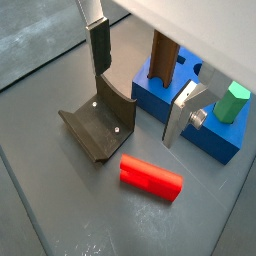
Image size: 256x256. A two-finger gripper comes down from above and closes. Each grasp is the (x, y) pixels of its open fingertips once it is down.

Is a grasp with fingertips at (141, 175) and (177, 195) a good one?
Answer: No

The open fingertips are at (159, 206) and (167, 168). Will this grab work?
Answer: Yes

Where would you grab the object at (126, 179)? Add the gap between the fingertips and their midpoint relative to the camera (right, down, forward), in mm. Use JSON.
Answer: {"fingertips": [[145, 206], [148, 157]], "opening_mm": 68, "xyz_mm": [39, 68, 272]}

